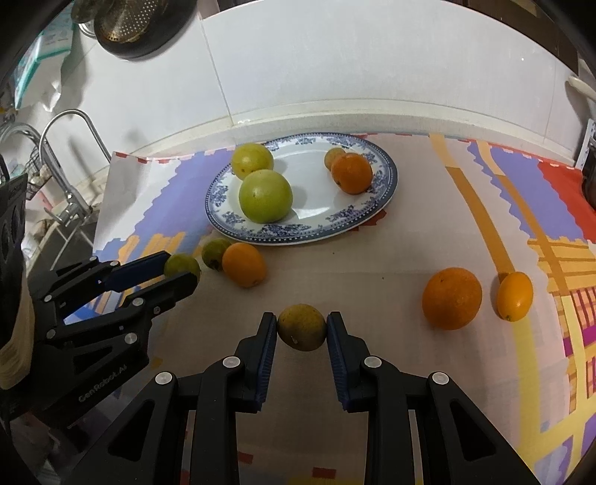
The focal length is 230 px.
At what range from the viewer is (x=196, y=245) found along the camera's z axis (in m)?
0.219

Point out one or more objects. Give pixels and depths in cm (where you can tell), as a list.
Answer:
- tap (59, 177)
- brownish-yellow fruit (301, 326): 10.9 cm
- blue-patterned plate (383, 194): 19.8 cm
- small oval orange fruit (515, 296)

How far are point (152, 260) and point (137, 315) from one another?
0.063 meters

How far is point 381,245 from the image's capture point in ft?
0.590

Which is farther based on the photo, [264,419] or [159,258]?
[159,258]

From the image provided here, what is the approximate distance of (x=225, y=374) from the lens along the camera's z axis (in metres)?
0.070

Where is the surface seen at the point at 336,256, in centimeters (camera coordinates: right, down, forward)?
(2.8, 0.0, 18.1)

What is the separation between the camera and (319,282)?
0.554ft

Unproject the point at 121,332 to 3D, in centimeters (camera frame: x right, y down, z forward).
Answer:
(-9.1, 3.8, 8.5)

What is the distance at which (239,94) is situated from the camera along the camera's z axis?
11.08 inches

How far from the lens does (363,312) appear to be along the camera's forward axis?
0.149 metres

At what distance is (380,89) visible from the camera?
0.822 ft

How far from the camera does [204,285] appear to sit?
0.606ft

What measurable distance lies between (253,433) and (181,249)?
188mm

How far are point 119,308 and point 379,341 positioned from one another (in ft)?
0.507

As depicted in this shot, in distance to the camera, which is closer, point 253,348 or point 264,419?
point 253,348

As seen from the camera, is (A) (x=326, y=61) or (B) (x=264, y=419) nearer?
(B) (x=264, y=419)

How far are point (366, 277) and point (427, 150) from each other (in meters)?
0.227
